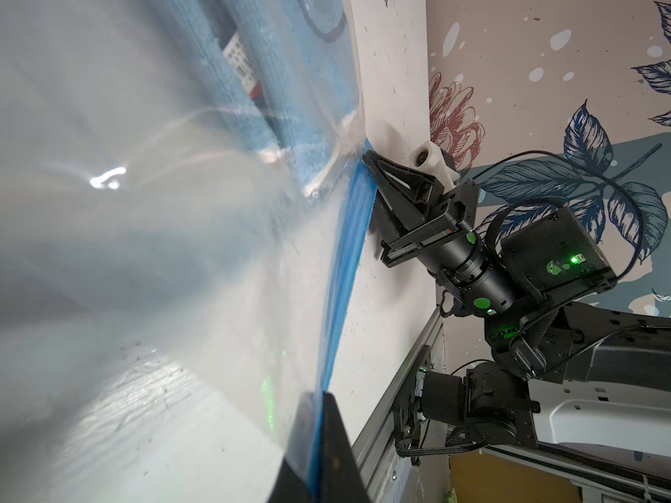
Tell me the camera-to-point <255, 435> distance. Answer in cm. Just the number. 15.5
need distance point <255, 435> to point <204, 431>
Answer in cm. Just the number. 3.8
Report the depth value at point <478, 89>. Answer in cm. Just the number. 64.7
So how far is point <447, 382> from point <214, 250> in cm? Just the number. 40.4
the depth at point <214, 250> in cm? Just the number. 12.9
